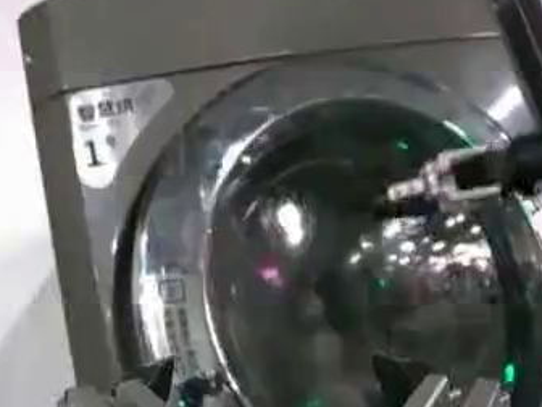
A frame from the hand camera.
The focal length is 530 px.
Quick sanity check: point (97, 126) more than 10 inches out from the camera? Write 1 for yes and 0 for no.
1
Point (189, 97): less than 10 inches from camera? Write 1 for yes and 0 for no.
0
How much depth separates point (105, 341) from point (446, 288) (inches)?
3.4 inches
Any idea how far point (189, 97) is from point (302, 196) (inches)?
7.0 inches
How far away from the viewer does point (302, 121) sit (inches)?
24.2 inches
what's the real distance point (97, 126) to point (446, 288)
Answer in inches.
17.7 inches
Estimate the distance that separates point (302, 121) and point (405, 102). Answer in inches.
4.8 inches
